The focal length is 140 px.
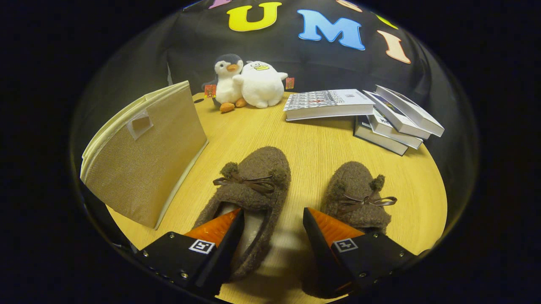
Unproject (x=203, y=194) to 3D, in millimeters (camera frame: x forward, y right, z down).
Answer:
(206, -120, 72)

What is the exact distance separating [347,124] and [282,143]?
0.227 meters

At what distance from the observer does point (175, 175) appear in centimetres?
21.3

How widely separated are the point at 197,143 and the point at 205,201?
15.2 centimetres

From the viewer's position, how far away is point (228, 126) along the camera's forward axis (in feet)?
1.197

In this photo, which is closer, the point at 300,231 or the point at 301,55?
the point at 300,231

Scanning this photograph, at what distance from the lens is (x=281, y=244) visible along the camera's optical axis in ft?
0.482

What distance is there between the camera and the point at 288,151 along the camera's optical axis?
0.926 feet

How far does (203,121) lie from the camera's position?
1.309ft

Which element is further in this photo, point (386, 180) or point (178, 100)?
point (386, 180)

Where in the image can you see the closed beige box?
(146, 153)

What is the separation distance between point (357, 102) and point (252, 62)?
37.5 cm

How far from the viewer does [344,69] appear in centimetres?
49.5

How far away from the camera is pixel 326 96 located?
1.215ft

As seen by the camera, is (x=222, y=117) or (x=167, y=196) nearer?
(x=167, y=196)

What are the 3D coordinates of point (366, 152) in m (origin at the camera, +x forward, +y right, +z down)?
(0.277, 0.219, -0.014)

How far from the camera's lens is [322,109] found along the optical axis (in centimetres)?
32.2

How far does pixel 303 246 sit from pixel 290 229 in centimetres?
3.5
